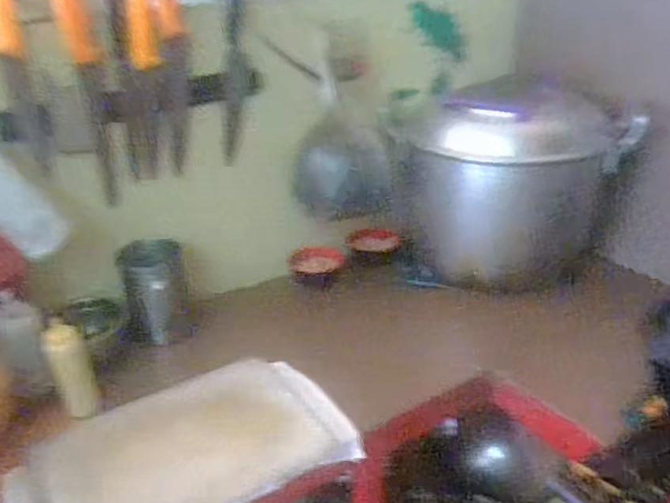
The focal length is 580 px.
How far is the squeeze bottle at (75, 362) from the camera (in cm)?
90.2
